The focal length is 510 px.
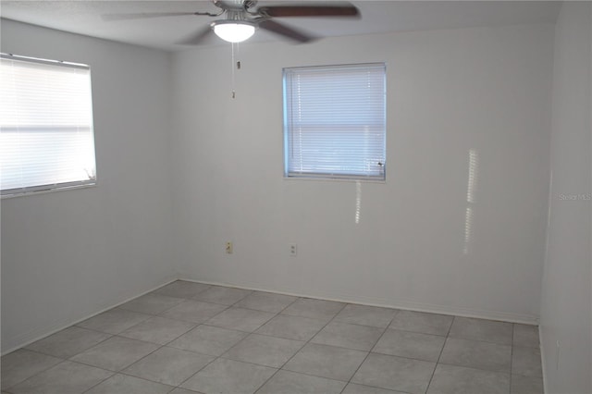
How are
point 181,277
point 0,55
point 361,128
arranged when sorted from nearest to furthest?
point 0,55
point 361,128
point 181,277

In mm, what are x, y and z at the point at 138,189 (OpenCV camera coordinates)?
(-1429, -71, 4605)

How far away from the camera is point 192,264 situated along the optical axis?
5.07 metres

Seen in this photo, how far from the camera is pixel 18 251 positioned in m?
3.54

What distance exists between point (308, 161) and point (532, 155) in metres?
1.80

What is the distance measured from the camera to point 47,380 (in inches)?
123

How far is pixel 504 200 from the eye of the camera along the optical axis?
383cm

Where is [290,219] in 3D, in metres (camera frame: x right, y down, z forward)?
(-0.05, 0.20, 4.57)

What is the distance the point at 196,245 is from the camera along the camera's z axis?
5.03 m

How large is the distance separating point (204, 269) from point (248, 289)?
1.72 feet

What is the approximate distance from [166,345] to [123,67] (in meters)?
2.34

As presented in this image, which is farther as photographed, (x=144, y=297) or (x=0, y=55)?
(x=144, y=297)

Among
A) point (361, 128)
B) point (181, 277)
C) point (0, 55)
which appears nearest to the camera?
point (0, 55)

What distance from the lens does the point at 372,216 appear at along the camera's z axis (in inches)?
168

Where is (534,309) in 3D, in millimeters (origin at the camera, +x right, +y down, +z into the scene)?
(1807, 853, 3855)

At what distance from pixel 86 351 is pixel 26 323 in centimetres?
52

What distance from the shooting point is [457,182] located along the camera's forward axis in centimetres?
395

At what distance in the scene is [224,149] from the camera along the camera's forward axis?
476 centimetres

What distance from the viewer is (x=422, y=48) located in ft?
12.9

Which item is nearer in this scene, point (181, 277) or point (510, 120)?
point (510, 120)

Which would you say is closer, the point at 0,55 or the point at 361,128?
the point at 0,55

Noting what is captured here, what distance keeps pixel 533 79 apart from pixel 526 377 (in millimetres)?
2054

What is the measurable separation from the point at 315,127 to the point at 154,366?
2.31 metres
